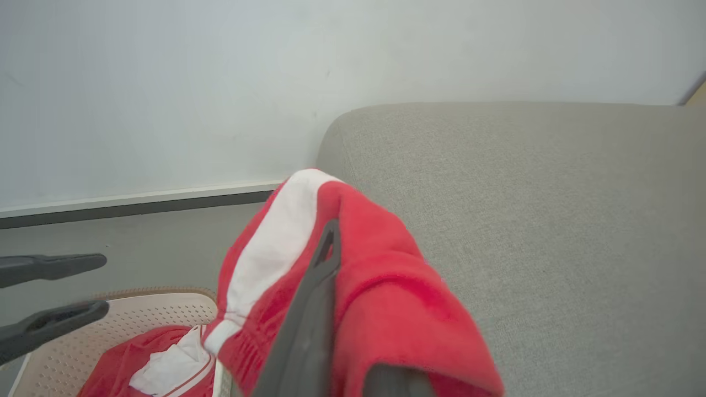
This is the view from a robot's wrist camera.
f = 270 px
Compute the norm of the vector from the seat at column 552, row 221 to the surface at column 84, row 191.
roughly 893 millimetres
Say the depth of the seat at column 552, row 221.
290 millimetres.
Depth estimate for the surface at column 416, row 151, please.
About 386 millimetres.
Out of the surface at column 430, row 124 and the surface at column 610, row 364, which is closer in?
Looks like the surface at column 610, row 364.
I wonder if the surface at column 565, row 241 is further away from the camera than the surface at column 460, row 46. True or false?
false
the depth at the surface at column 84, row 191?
599 millimetres, roughly.
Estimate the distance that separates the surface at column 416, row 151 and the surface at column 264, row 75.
I get 348 millimetres.
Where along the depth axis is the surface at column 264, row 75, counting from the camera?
Maybe 529 millimetres.
